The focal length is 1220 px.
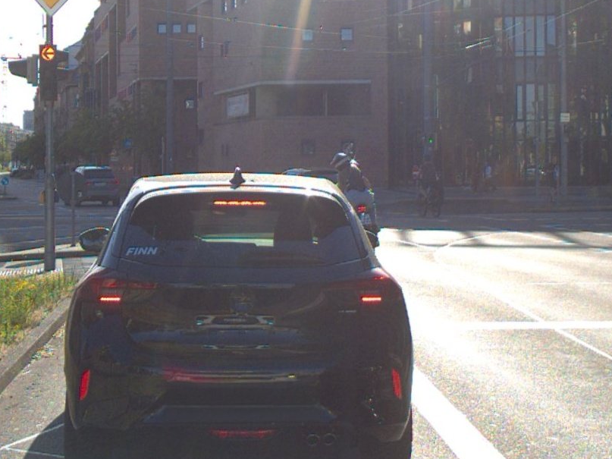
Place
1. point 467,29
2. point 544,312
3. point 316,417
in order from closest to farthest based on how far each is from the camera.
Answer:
1. point 316,417
2. point 544,312
3. point 467,29

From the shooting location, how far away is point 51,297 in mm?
12934

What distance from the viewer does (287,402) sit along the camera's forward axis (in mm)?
5613

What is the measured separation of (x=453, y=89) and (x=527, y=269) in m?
55.8

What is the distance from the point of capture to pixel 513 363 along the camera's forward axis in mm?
9810

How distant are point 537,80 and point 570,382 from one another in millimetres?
65022

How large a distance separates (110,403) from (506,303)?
9.19 m

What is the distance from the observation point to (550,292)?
50.3ft

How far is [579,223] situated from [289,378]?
27.8 metres

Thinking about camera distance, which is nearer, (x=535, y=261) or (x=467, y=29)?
(x=535, y=261)

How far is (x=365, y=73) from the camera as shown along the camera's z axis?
74.8 metres

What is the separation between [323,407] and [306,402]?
0.18 m

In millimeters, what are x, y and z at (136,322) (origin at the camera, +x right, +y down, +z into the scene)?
(-784, 408, 5656)

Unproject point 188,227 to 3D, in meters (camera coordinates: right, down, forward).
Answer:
(-0.56, -0.01, 5.80)

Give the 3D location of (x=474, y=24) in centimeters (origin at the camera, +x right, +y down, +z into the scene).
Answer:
(1004, -1164, 7290)

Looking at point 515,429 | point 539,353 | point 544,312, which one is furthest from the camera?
point 544,312

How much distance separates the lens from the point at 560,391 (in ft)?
28.2

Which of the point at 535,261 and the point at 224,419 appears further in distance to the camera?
the point at 535,261

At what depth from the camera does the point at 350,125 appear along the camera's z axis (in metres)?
74.9

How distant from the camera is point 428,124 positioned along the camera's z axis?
220ft

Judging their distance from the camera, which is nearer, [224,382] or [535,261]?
[224,382]

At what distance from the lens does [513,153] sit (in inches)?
2861

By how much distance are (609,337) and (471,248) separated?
39.2 ft
